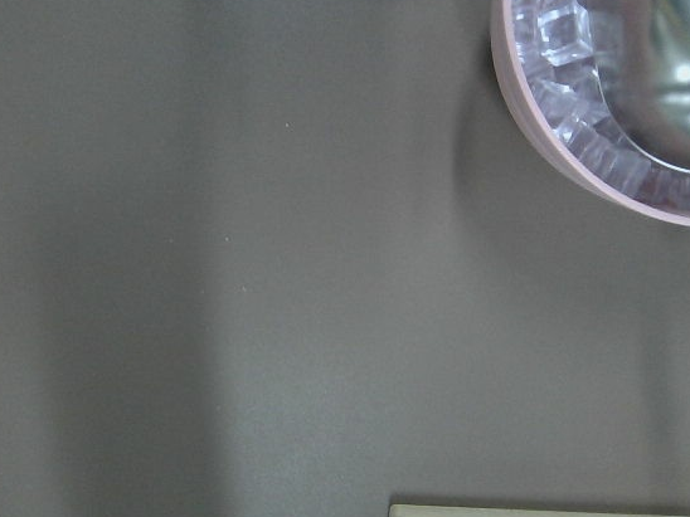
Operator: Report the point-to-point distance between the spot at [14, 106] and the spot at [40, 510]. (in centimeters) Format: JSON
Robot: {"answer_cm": 24.1}
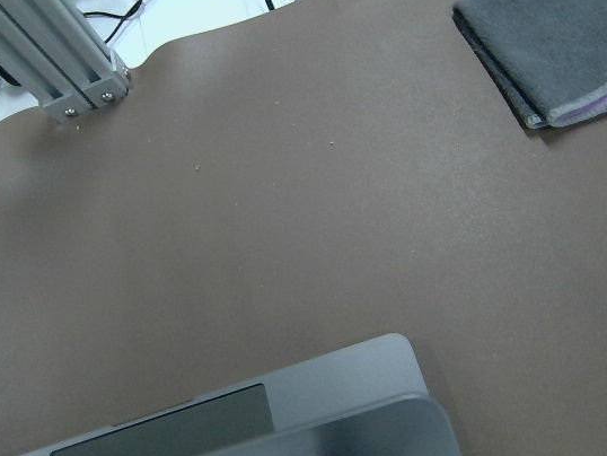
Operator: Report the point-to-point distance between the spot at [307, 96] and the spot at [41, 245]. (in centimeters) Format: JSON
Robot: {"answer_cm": 22.3}
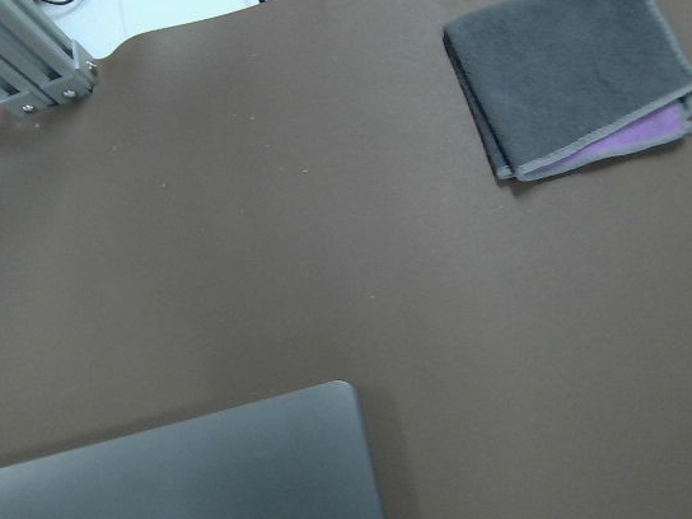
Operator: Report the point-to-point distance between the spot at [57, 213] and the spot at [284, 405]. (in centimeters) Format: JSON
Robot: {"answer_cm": 21.6}
